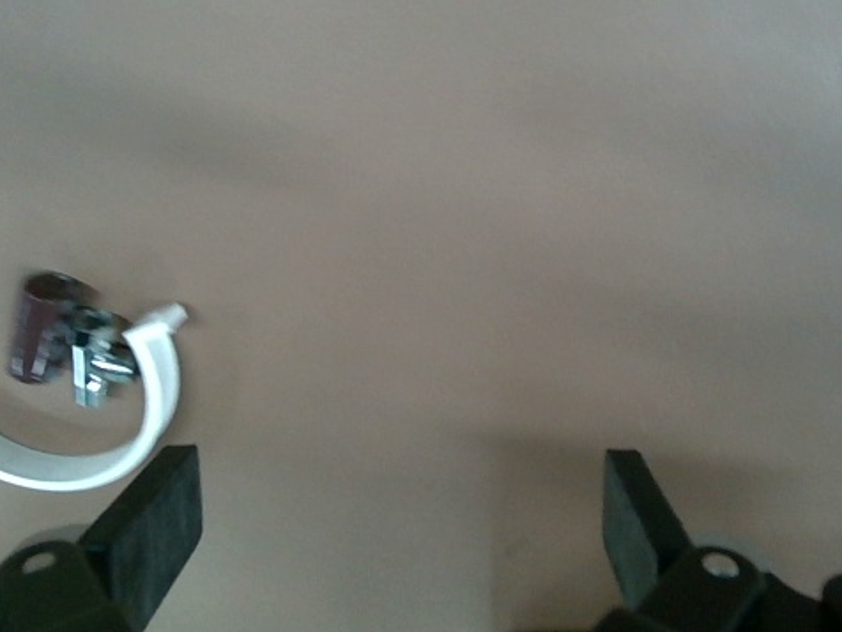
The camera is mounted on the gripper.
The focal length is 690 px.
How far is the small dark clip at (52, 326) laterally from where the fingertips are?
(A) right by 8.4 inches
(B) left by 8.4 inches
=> B
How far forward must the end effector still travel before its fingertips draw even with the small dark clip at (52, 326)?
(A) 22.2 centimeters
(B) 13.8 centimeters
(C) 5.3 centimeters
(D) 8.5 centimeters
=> A
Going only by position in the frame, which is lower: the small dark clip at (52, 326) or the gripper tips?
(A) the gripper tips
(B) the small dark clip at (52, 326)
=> A
